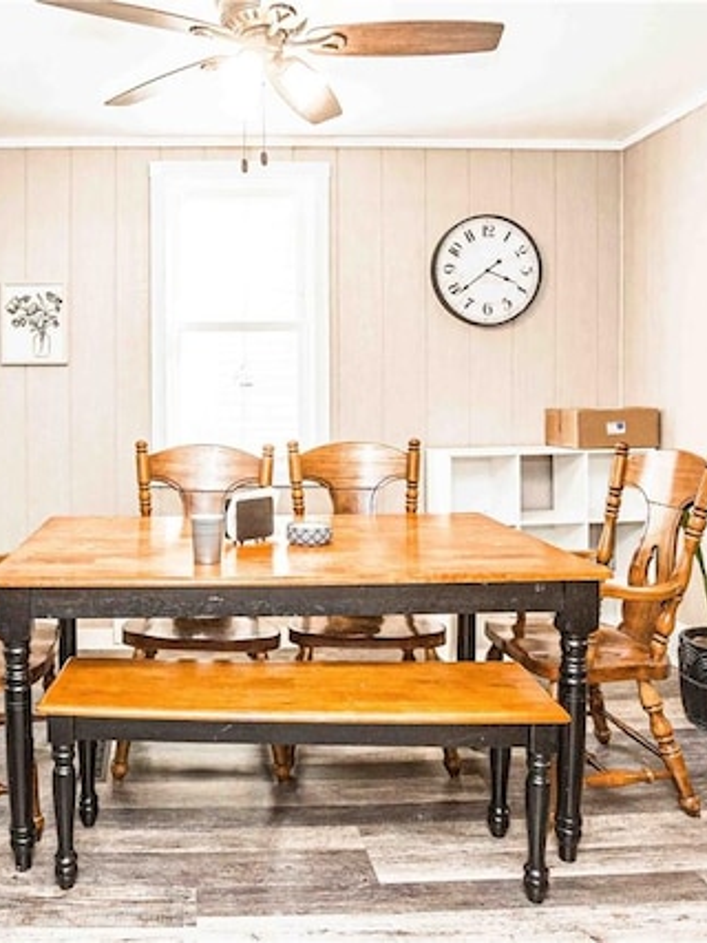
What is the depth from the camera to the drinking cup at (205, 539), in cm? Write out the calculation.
Opposite edges: (208, 513), (208, 566)
True size parallel to the image plane ≈ 13.4 cm
Size in pixels = 566 − 513 = 53 px
Focal length ≈ 1020 px
Distance from the camera = focal length × true size ÷ size in pixels = 1020 × 13.4 ÷ 53 = 257.9 cm
